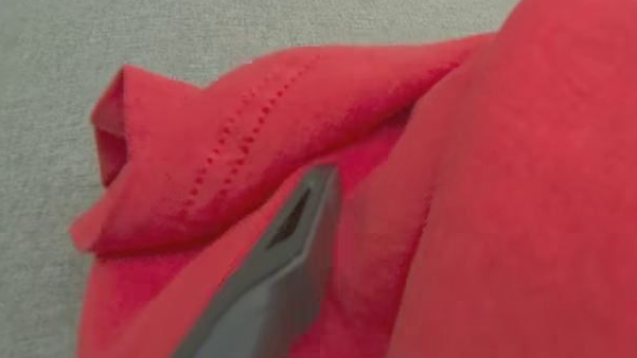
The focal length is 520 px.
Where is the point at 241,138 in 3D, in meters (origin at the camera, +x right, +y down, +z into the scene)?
(-0.016, -0.009, 0.115)

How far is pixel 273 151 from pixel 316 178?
1.3 centimetres

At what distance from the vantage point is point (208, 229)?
0.12m

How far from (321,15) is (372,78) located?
157 mm

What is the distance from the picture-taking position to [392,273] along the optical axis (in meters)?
0.10

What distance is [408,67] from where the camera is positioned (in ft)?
0.37

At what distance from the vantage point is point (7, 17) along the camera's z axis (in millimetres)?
262

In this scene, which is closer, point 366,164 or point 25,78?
point 366,164

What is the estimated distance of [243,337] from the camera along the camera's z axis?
0.246 ft

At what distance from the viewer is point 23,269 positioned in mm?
169

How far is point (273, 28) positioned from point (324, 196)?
164mm

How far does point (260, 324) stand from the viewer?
0.254 feet

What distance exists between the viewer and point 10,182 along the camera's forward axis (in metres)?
0.19

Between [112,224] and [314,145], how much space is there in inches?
1.75

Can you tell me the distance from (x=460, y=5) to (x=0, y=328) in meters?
0.25

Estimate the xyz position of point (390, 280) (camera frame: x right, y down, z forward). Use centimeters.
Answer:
(1.4, 1.9, 9.8)

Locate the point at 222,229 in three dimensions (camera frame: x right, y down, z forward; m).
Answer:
(-0.020, 0.011, 0.119)

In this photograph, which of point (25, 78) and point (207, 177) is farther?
point (25, 78)

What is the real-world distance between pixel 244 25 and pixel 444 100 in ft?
0.55

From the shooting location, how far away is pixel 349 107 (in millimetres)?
113
